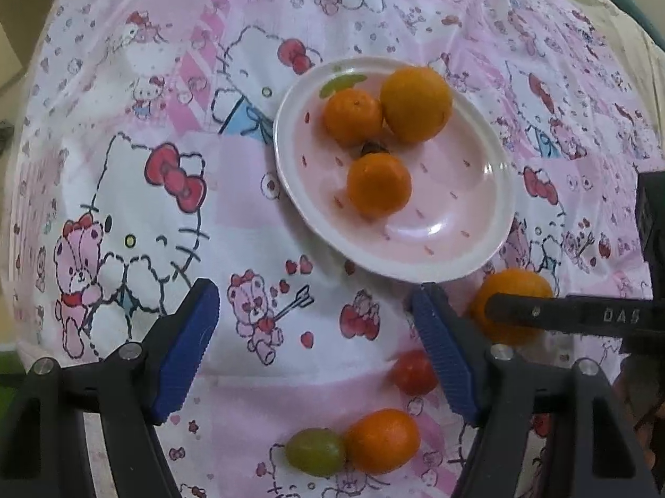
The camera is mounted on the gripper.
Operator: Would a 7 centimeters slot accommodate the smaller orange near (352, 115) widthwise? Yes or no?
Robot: yes
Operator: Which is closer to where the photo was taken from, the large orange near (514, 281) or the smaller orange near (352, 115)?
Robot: The large orange is closest.
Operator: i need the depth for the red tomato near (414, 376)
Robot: I'd estimate 17.3 centimeters.
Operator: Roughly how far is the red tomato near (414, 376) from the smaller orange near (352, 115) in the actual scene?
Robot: About 18.1 centimeters.
